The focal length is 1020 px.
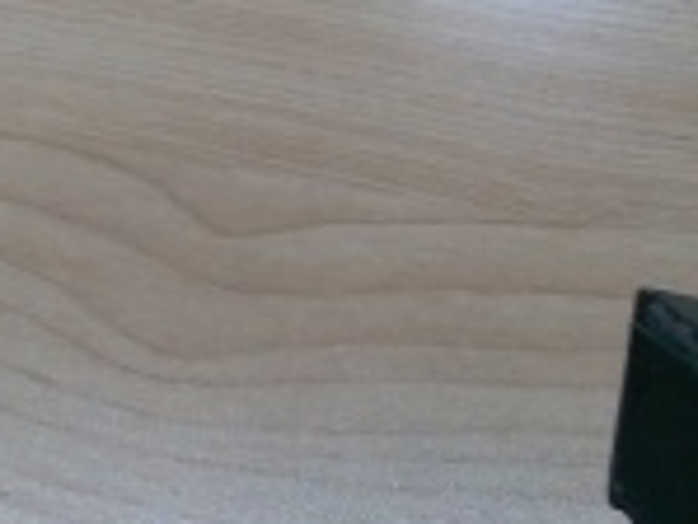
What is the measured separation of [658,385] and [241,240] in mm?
91

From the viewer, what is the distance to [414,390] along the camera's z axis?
0.522 ft

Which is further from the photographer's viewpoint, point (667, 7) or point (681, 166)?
point (667, 7)

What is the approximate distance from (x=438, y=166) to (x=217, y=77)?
45 millimetres

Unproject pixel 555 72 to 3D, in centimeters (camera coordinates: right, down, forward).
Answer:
(3.7, -3.5, 19.9)

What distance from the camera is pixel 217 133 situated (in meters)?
0.19

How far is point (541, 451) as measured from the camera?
155mm

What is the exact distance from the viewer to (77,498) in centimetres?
14.5

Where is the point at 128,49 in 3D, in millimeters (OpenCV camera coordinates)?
(-43, -42, 197)

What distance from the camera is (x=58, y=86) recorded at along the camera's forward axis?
19.0 cm

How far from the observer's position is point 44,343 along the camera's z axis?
15.8 centimetres

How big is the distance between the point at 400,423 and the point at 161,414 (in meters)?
0.04

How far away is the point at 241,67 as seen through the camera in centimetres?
19.6

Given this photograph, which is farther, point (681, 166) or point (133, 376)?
point (681, 166)

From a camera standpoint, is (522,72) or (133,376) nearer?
(133,376)

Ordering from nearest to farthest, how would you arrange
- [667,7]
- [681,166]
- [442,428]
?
[442,428] < [681,166] < [667,7]

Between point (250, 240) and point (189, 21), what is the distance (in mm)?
55

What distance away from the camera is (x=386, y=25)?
0.20 m

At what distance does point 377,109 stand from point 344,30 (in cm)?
2.1

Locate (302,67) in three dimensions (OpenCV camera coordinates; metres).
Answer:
(-0.010, -0.037, 0.197)

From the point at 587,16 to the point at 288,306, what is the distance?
8.9cm

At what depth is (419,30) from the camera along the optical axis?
0.667 ft

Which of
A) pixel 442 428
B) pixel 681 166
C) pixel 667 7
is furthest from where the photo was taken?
pixel 667 7
